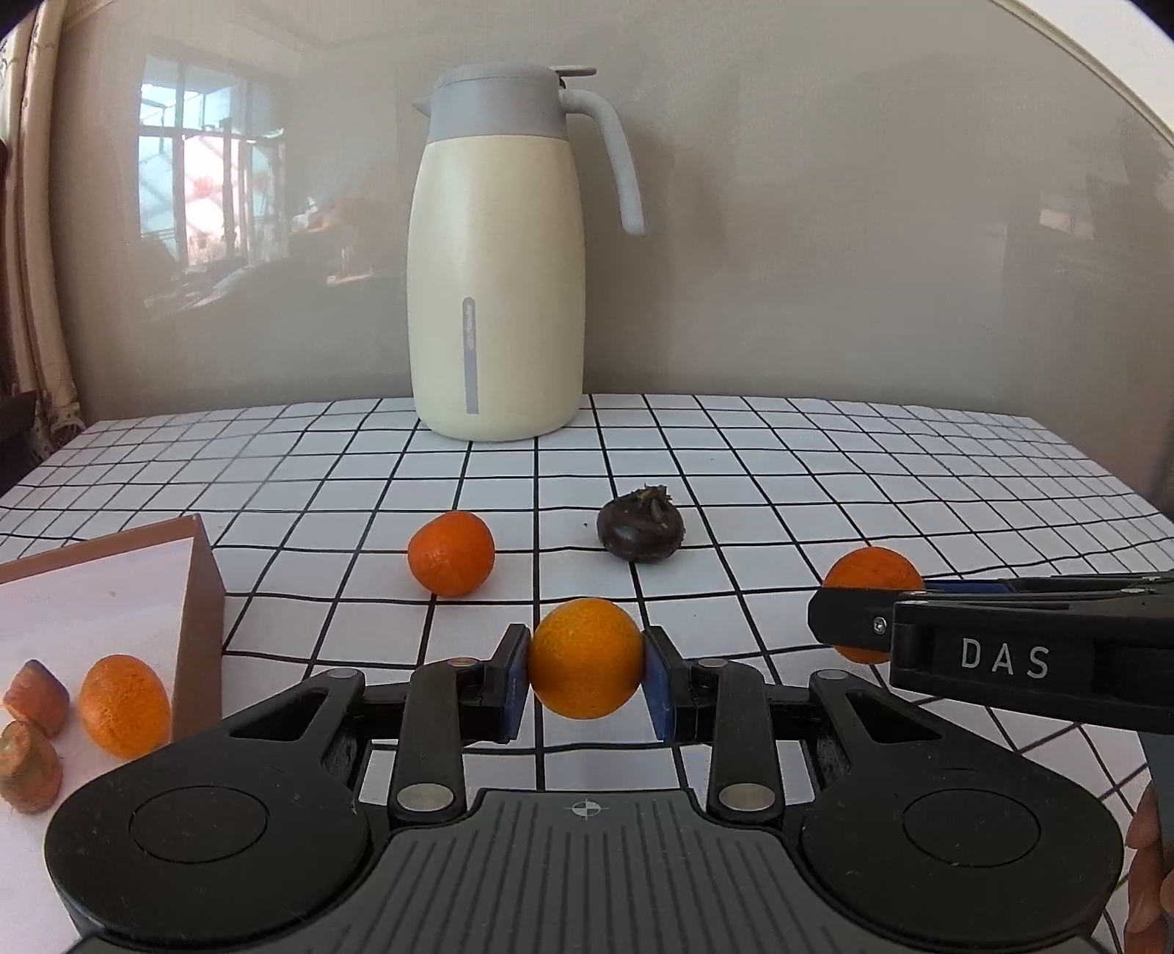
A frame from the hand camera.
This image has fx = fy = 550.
The dark brown fruit: how wide? Tell me briefly. Answer: Probably around 4.2 cm.
Of the cream thermos jug and the dark brown fruit, which has the smaller depth? Tell me briefly. Answer: The dark brown fruit is closest.
What is the true 3D distance from the cream thermos jug near x=500, y=257 to the dark brown fruit near x=640, y=527? Tell me briefly. Answer: roughly 20.1 cm
